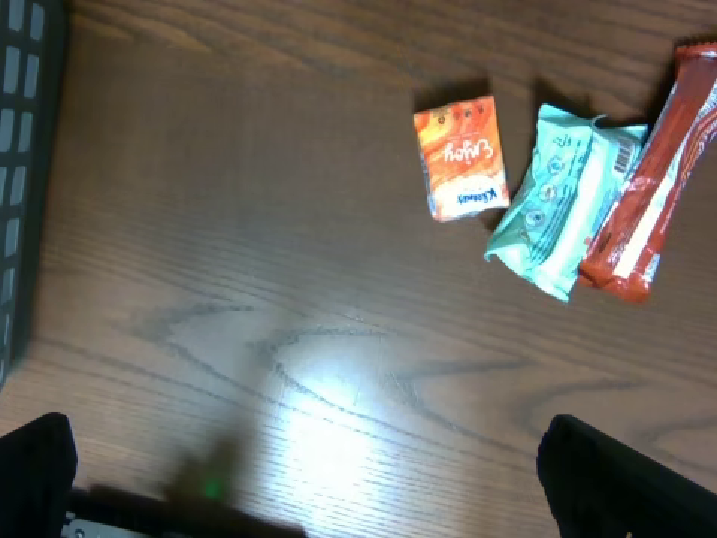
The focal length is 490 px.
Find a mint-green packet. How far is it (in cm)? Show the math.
Location: (586, 156)
Opposite edges: (532, 282), (595, 118)
Span in the image = √((595 - 532)² + (282 - 118)²) = 176 px
Physical span ≈ 11.3 cm
Depth = focal length × physical span / span in the image = 490 × 11.3 / 176 = 31.5 cm
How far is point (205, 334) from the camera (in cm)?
39.4
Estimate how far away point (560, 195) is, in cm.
31.4
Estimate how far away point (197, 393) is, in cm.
40.4
